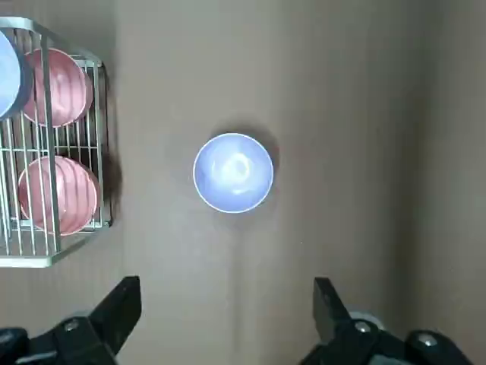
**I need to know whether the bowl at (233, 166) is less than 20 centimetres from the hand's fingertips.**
no

